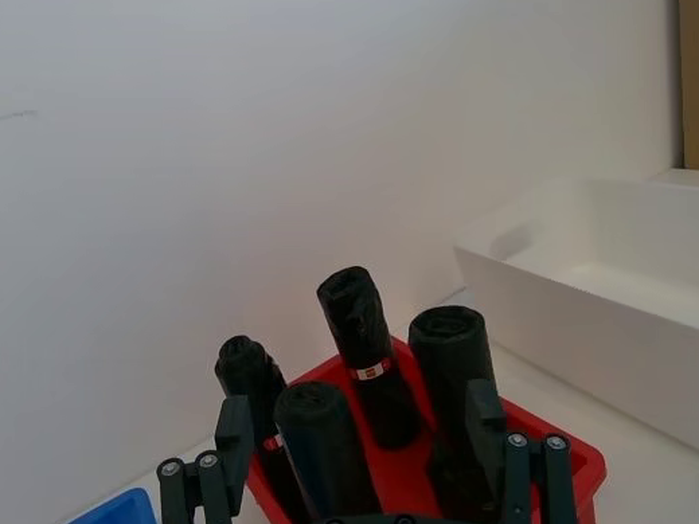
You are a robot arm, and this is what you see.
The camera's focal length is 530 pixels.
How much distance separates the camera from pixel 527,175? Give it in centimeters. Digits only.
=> 70.1
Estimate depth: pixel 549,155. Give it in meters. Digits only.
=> 0.713
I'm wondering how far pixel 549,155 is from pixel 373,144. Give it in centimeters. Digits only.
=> 28.1
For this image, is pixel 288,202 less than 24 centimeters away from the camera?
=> No
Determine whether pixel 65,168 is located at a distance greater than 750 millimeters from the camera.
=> No
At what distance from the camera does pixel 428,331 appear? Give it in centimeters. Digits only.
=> 32.9
